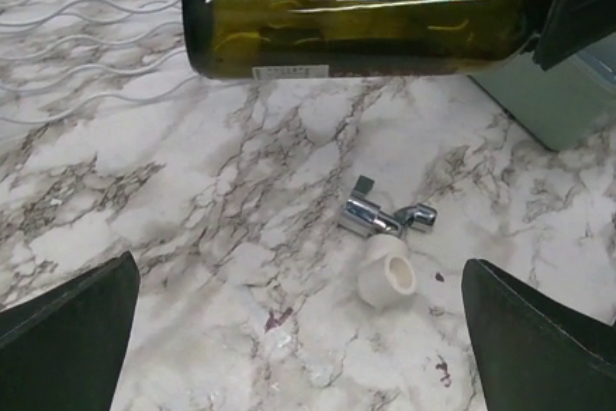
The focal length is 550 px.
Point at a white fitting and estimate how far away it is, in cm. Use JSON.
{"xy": [386, 279], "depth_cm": 39.7}
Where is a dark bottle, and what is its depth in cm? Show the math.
Position in the image: (286, 13)
Edges: (183, 17), (534, 10)
Size in pixels = √((534 - 183)² + (17 - 10)²) = 351 px
Real size ≈ 20.5 cm
Depth = focal length · real size / size in pixels = 550 · 20.5 / 351 = 32.1 cm
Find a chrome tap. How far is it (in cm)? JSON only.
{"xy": [362, 217], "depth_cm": 46.5}
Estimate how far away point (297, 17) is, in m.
0.31
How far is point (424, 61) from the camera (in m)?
0.33
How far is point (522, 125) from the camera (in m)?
0.62
